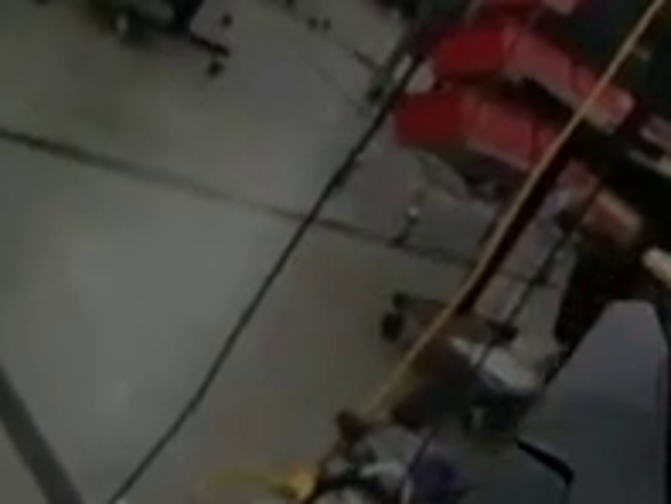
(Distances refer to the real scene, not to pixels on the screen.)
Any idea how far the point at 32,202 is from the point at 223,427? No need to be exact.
86 cm
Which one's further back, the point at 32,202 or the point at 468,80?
The point at 468,80
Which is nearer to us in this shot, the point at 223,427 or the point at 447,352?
The point at 223,427
